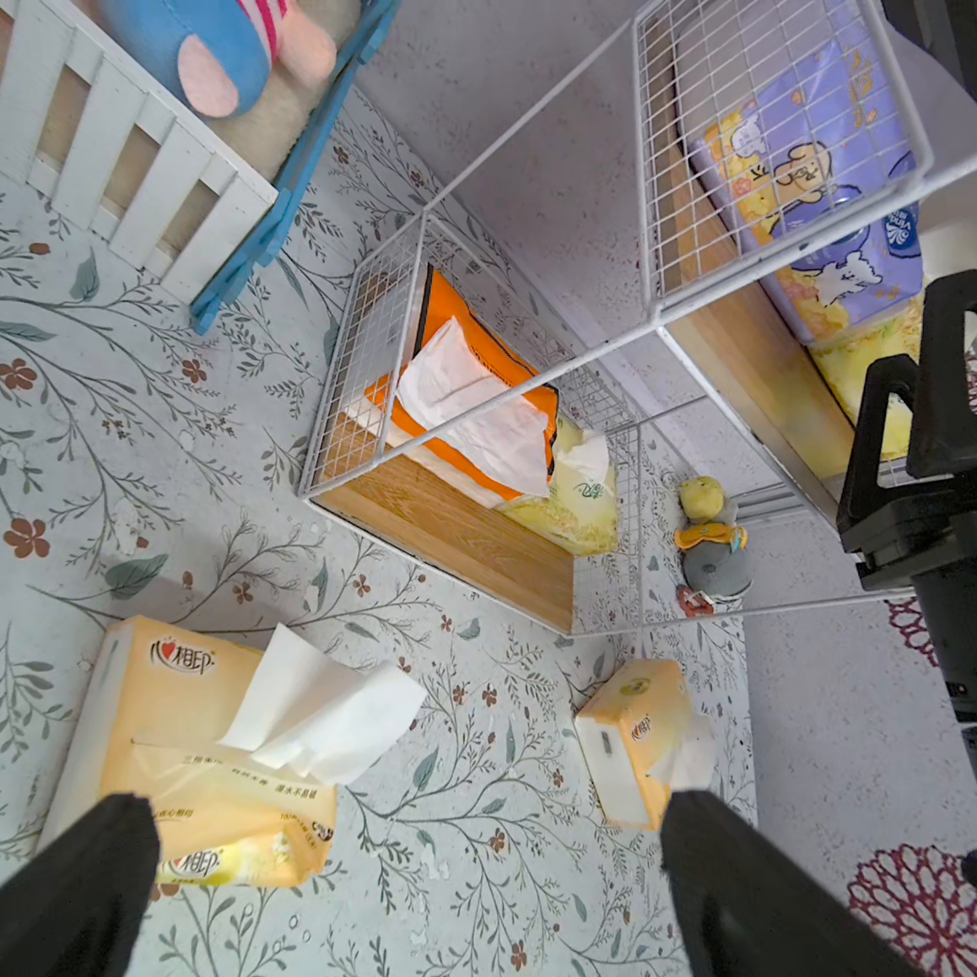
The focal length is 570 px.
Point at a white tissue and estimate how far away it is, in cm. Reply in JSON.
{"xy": [320, 719], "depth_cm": 24.6}
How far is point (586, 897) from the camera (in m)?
0.472
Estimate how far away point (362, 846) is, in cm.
34.3
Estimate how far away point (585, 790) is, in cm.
50.2
